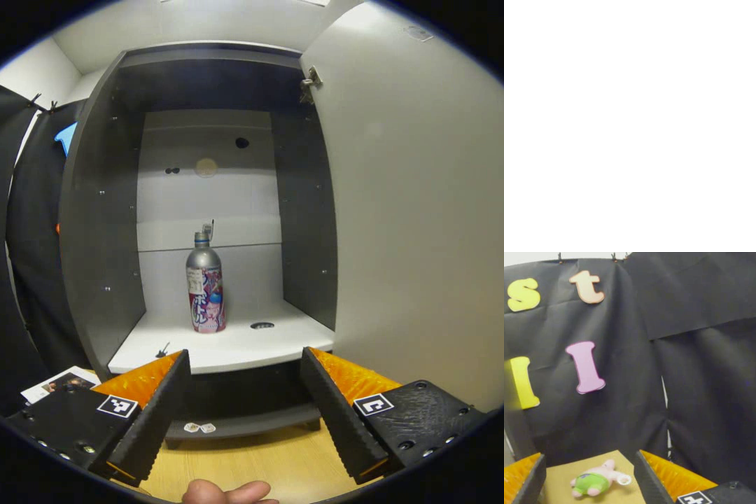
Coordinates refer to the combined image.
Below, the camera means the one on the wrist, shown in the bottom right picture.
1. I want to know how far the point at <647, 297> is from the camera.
Approximately 43.7 inches.
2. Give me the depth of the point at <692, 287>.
Approximately 33.4 inches.
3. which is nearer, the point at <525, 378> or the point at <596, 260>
The point at <525, 378>.
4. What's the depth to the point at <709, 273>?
Approximately 28.8 inches.
